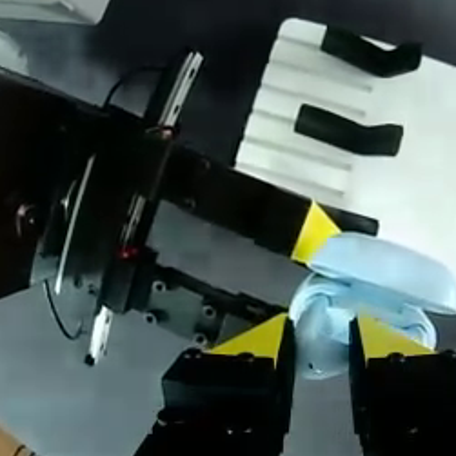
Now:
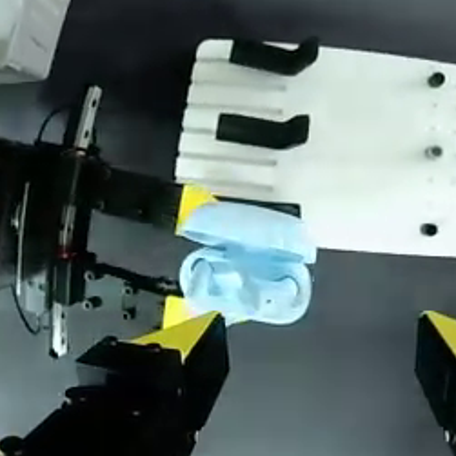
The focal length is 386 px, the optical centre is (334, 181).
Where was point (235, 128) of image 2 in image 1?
[316, 123]
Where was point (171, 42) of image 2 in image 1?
[245, 12]
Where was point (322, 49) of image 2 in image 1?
[423, 58]
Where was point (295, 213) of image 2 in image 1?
[373, 229]
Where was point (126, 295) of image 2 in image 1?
[205, 315]
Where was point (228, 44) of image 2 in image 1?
[319, 29]
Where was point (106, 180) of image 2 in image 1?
[201, 175]
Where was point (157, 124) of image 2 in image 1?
[215, 96]
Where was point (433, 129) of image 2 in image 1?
out of view
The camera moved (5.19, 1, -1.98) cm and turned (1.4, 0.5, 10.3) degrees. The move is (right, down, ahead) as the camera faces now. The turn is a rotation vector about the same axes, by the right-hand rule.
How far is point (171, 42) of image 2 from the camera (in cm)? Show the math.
In image 1: (245, 12)
Lens distortion: too large to triangulate
Estimated depth: about 30.2 cm
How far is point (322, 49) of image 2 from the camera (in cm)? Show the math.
In image 1: (423, 58)
Lens distortion: too large to triangulate
Estimated depth: about 30.0 cm
